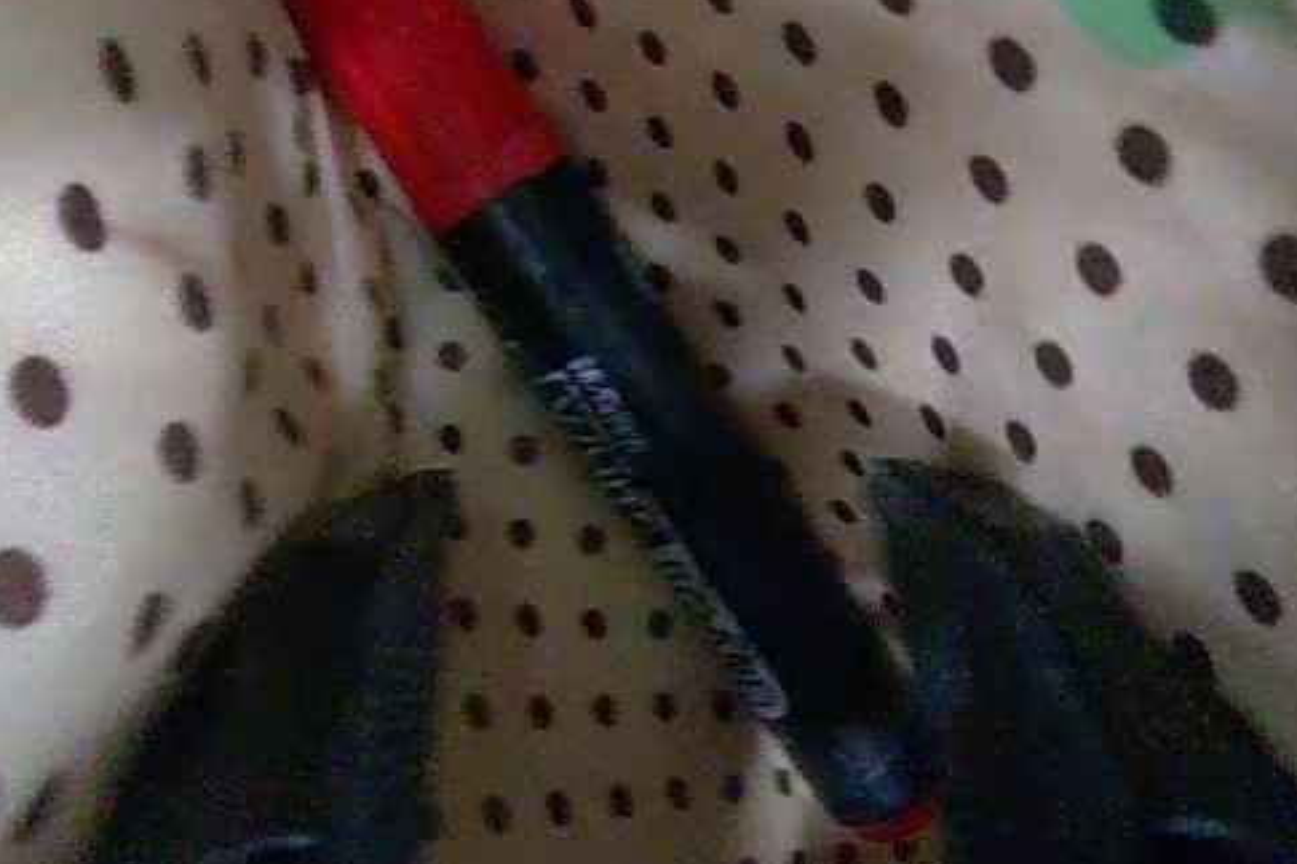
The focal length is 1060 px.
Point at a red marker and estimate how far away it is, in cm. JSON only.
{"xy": [578, 346], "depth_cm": 10.9}
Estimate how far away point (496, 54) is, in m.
0.111
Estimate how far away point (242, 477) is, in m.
0.080
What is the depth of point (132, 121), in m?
0.072
